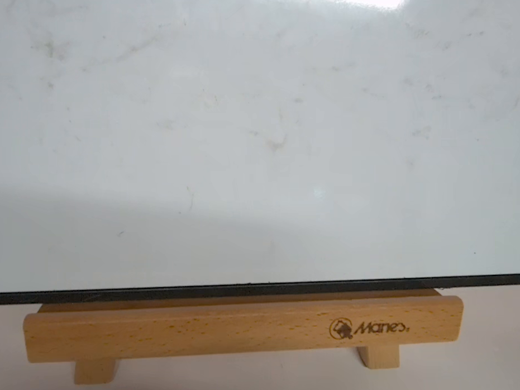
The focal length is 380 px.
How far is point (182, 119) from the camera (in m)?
0.156
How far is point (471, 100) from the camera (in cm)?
16.4
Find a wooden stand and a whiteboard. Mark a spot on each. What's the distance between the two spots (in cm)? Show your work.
Wooden stand: pixel (243, 328), depth ≈ 16.3 cm
Whiteboard: pixel (212, 82), depth ≈ 15.3 cm
Difference in the image plane ≈ 9.7 cm
Depth difference = 16.3 - 15.3 = 1.0 cm
Total distance = √(difference in the image plane² + depth difference²) = √(9.7² + 1.0²) = 9.8 cm
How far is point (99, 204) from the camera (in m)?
0.162
